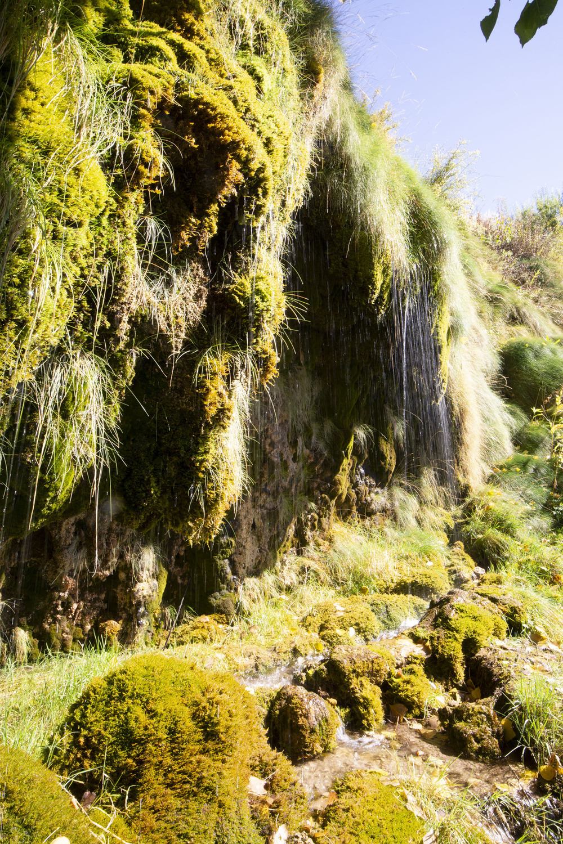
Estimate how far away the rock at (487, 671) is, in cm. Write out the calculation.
Endpoints: (490, 646), (490, 696)
Actual size ≈ 30.0 cm
Size in the image = 696 - 646 = 50 px
Focal length ≈ 500 px
Distance = focal length * actual size / size in the image = 500 * 30.0 / 50 = 300.0 cm
